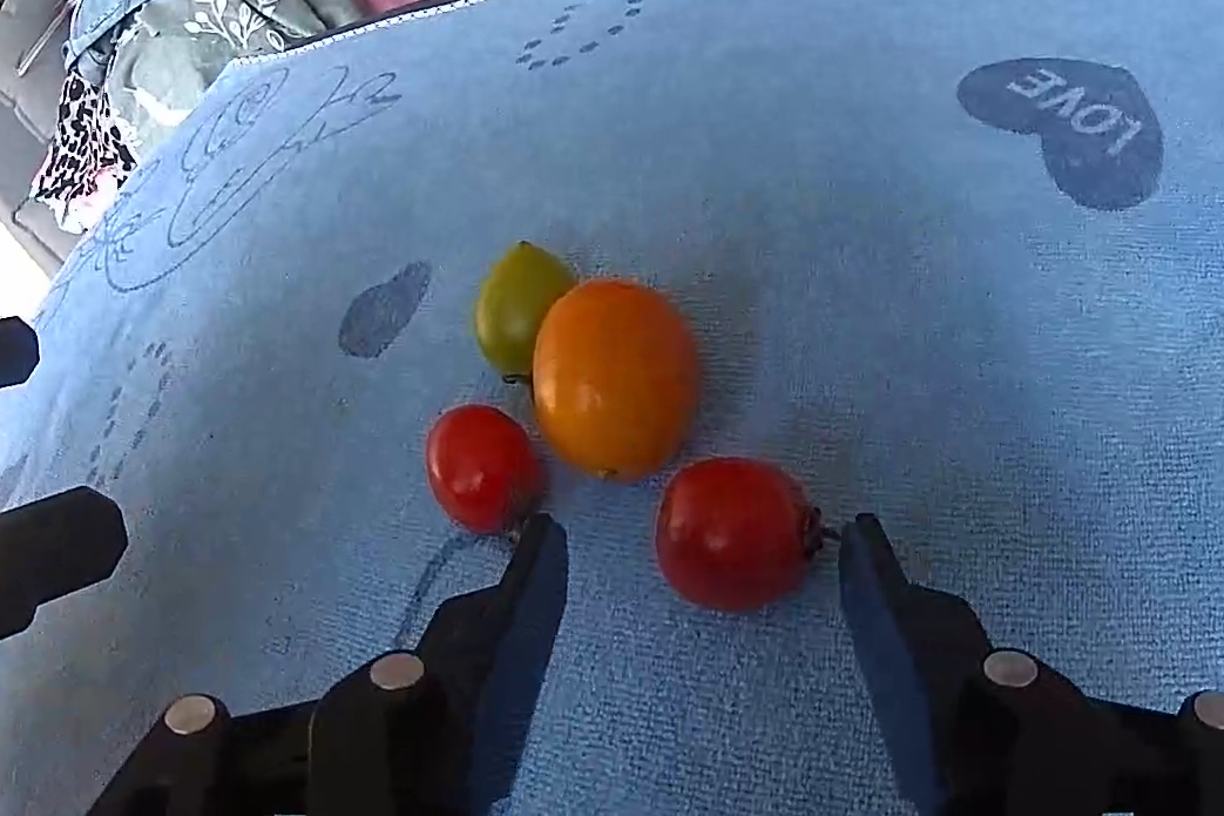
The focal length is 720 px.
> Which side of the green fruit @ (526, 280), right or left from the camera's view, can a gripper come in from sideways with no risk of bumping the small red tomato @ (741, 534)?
Left
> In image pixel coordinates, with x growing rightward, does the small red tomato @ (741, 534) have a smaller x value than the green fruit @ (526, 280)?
No
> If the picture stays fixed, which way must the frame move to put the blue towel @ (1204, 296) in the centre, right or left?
Right
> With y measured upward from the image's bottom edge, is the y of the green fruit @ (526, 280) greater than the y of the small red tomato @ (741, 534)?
Yes
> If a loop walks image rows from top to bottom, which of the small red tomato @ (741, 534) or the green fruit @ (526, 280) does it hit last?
The small red tomato
